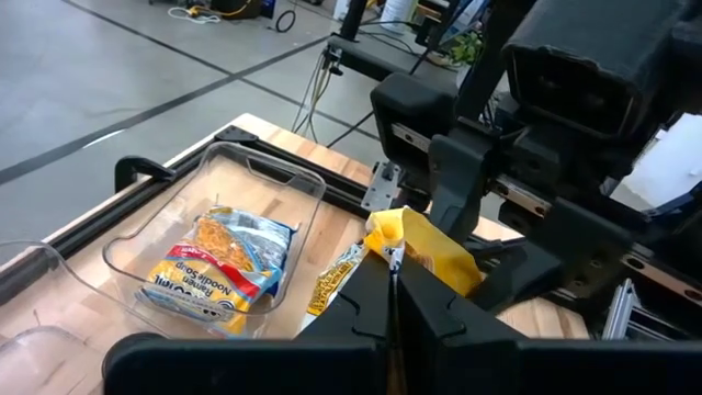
Depth estimate for the spot at x=217, y=75, please. I need it in centimetres.
Answer:
292.4 centimeters.
What's the depth to the spot at x=180, y=61? I need it in centimetres.
Answer:
288.7 centimeters.
Compute the norm of the vector from the spot at x=535, y=149 to the spot at x=475, y=143. I need it in centimetres.
Answer:
2.7 centimeters.
